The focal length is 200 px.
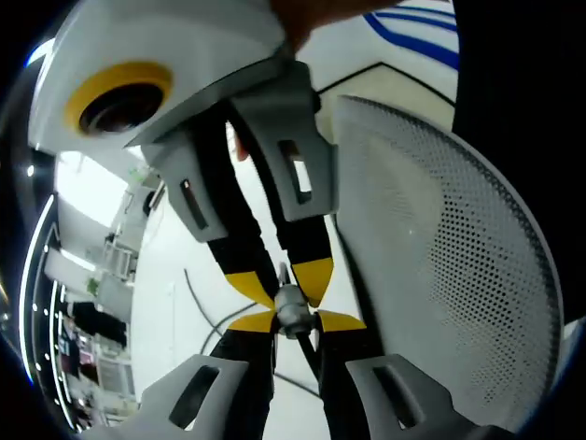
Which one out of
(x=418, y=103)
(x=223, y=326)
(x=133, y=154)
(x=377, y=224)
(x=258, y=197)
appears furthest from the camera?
(x=133, y=154)

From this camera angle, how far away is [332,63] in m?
1.675

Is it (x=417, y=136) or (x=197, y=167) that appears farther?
(x=417, y=136)

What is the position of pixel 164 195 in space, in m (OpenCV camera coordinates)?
(-0.808, -0.156, 1.053)

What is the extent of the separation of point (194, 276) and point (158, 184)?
123.0 centimetres

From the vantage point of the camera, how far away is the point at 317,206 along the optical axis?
0.258 feet

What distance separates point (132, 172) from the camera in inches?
78.92

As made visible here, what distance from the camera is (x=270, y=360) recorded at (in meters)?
0.060

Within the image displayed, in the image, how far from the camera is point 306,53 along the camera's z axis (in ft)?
5.103

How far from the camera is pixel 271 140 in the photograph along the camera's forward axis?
0.068m

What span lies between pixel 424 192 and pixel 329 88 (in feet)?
7.919

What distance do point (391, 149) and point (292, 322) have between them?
0.448ft

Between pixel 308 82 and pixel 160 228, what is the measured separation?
1.065 m

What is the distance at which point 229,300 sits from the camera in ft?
1.335

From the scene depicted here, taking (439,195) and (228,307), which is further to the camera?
(228,307)

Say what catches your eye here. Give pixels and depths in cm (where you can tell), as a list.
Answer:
- white perforated panel [440, 259]: 12.3 cm
- small grey cable gland [290, 313]

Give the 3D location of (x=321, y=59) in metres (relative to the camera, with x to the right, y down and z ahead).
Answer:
(0.302, -1.761, 1.626)

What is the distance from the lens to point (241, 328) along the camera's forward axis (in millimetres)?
81
